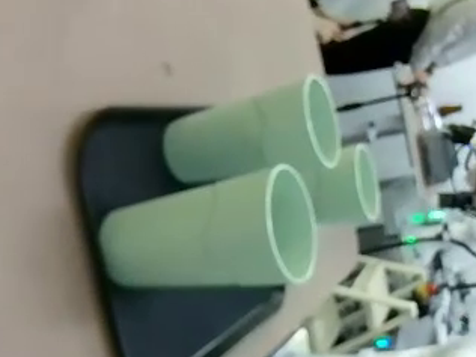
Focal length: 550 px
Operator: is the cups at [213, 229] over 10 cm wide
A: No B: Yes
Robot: A
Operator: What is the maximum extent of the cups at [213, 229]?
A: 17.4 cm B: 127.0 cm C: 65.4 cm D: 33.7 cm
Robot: A
